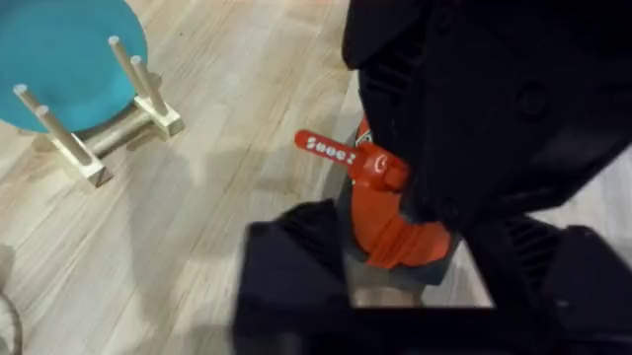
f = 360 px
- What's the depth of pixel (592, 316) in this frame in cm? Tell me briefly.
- 8.4cm.
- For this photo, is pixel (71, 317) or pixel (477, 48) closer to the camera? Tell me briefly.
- Should be pixel (477, 48).
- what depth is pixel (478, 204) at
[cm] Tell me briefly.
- Maybe 10.1cm.
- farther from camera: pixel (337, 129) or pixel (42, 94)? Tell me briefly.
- It would be pixel (337, 129).
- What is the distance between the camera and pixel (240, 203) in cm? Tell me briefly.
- Roughly 27.3cm from the viewpoint.
